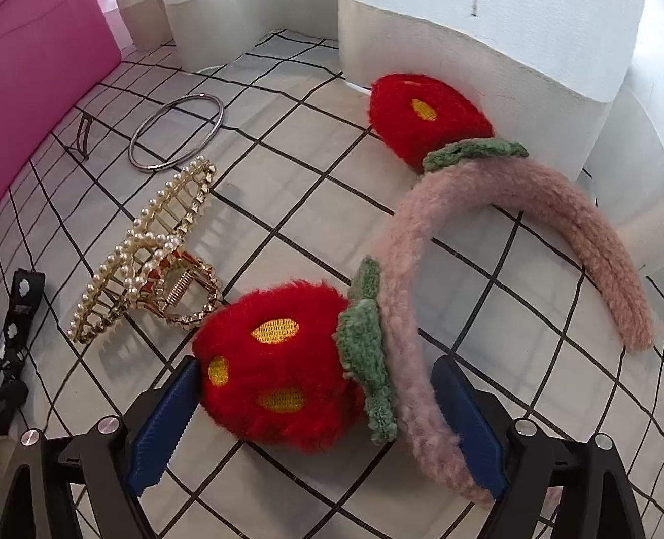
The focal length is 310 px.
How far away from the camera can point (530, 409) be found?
10.1 cm

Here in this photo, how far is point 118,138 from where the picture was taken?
0.18 metres

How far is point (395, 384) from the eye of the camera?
84 mm

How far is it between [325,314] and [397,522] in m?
0.09

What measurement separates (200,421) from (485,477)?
4.20 inches

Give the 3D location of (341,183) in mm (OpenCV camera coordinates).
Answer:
(5, -41, 145)

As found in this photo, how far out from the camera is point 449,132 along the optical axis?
117mm

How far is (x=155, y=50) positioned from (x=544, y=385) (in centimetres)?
43.0

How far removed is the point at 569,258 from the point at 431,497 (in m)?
0.13

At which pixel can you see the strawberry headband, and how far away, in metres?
(397,344), 0.086 metres

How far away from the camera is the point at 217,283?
0.407ft

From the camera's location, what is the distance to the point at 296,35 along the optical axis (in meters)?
0.21

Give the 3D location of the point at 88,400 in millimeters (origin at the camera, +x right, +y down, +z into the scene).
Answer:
(-123, 65, 111)

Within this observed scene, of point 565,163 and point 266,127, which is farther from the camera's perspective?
point 266,127

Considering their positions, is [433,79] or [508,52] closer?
[508,52]

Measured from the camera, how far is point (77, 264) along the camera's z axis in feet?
0.46

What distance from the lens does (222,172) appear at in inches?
6.04

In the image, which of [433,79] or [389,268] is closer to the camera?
[389,268]
